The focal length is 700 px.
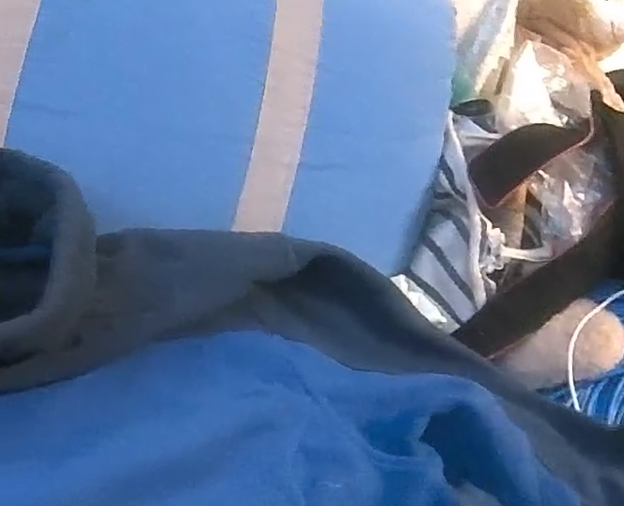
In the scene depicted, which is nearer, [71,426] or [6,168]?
[71,426]

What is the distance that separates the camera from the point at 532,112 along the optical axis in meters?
0.629

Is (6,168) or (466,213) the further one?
(466,213)

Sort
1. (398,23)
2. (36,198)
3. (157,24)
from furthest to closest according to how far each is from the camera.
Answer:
1. (398,23)
2. (157,24)
3. (36,198)

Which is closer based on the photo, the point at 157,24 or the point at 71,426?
the point at 71,426

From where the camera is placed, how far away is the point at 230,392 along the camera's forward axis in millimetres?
380

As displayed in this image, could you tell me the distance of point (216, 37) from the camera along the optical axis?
458mm

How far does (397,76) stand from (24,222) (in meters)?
0.326

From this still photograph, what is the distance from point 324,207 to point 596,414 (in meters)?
0.285

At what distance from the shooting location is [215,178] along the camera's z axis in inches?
18.63

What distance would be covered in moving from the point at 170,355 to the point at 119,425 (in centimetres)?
8.6

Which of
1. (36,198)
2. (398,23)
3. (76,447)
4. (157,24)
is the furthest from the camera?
(398,23)

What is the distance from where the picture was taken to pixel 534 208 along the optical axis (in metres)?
0.601

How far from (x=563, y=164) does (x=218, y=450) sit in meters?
0.434

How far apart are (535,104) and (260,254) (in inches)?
13.83

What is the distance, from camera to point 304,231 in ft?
1.716

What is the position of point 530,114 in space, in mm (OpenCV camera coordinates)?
(208, -137, 628)

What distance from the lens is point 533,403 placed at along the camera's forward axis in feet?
1.645

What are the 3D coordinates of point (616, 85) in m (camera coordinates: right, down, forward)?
(0.503, -0.294, 1.045)

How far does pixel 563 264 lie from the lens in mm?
578

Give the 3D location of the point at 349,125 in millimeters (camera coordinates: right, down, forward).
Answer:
(30, -99, 531)

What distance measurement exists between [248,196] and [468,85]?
0.309 meters

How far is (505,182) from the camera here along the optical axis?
1.921 feet
